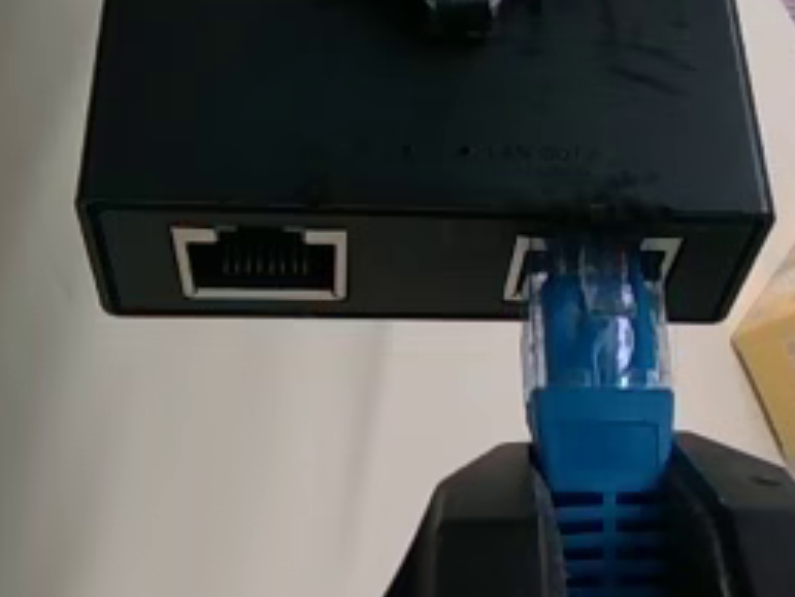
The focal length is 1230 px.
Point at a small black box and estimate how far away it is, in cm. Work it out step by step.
Location: (301, 153)
Edge pixels: (96, 62), (742, 70)
Size in the image = √((742 - 96)² + (70 - 62)²) = 646 px
Actual size ≈ 5.9 cm
Distance from the camera = focal length · actual size / size in the image = 1230 · 5.9 / 646 = 11.2 cm
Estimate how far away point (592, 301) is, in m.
0.102
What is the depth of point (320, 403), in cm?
27.5
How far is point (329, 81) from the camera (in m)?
0.110
